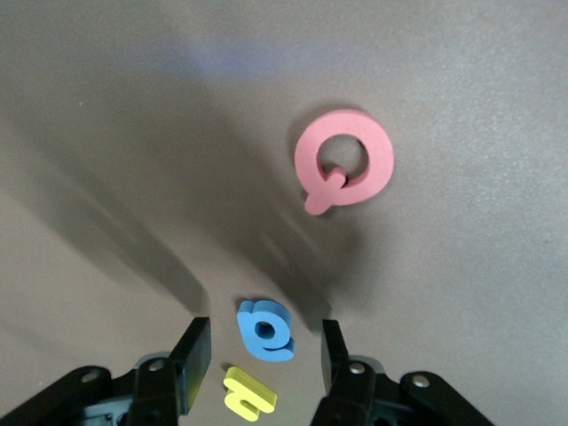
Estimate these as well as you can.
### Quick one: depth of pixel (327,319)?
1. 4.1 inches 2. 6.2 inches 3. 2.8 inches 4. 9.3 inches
2. 6.2 inches

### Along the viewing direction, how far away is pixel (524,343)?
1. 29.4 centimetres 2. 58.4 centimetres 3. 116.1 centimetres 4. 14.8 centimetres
4. 14.8 centimetres

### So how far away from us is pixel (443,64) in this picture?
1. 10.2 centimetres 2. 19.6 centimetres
1. 10.2 centimetres

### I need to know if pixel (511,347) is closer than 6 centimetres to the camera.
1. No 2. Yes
1. No

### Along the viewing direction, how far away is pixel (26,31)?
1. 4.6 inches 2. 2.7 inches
1. 4.6 inches

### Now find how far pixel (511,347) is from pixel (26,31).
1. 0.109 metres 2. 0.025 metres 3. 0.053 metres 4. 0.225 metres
4. 0.225 metres

